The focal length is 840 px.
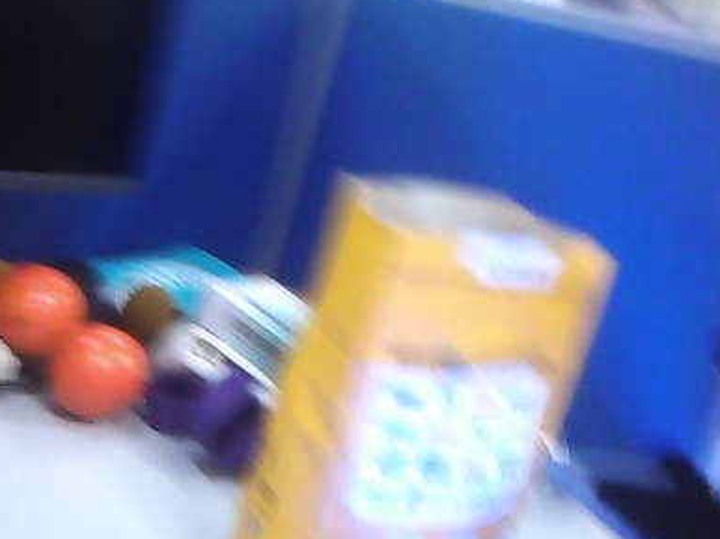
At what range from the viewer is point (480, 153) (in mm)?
981

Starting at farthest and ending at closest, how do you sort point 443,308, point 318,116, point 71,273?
point 318,116 > point 71,273 > point 443,308

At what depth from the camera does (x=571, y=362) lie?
0.51 m

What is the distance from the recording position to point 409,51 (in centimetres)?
103.6

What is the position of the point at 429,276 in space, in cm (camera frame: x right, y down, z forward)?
(3.6, 0.4, 44.1)

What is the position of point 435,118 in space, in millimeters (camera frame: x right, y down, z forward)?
(90, -181, 1015)

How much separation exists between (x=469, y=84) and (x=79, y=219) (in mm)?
469

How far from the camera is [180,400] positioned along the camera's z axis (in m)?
0.71

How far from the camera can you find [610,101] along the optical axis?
892mm

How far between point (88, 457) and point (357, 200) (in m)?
0.34

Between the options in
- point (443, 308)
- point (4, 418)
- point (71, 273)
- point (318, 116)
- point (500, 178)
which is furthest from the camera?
point (318, 116)

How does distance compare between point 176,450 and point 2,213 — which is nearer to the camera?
point 176,450

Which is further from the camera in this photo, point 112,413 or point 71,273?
point 71,273

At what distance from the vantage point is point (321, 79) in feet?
3.65

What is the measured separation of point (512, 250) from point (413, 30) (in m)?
0.65

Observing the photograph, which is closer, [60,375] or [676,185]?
[60,375]

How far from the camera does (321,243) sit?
1.13 m

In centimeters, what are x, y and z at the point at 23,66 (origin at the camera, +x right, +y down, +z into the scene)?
(-27.2, -16.4, 66.1)

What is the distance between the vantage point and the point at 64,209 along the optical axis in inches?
34.71

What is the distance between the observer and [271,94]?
1069mm

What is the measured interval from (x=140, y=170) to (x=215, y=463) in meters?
0.29

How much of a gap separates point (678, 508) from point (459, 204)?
19.6cm

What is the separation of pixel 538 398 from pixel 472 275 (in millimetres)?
100
